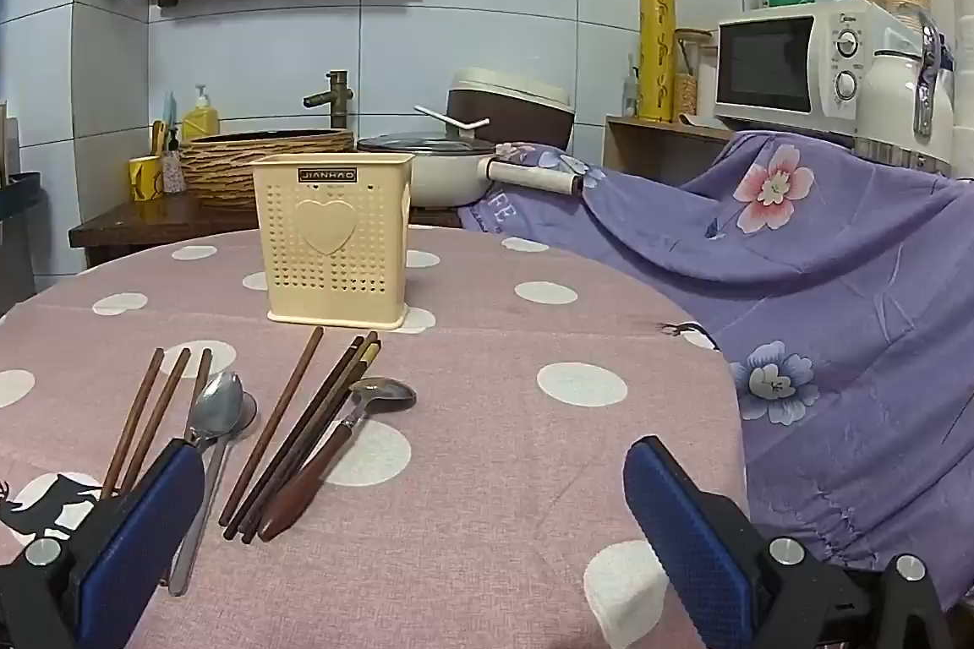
- Please work out how wide the cream perforated utensil holder at (x=329, y=211) is. Use a full sentence.
- Measured across, the cream perforated utensil holder at (x=329, y=211) comes to 134mm.
- Measure how far the cream perforated utensil holder at (x=329, y=211) and the small wooden-handled ladle at (x=292, y=502) are from each other. Use a full sentence.
- The vector from the cream perforated utensil holder at (x=329, y=211) to the small wooden-handled ladle at (x=292, y=502) has a length of 265mm.
- As seen in the photo, which lies farther from the camera: the cream perforated utensil holder at (x=329, y=211) or the small wooden-handled ladle at (x=292, y=502)? Use a full sentence.
- Between the cream perforated utensil holder at (x=329, y=211) and the small wooden-handled ladle at (x=292, y=502), the one lying at greater depth is the cream perforated utensil holder.
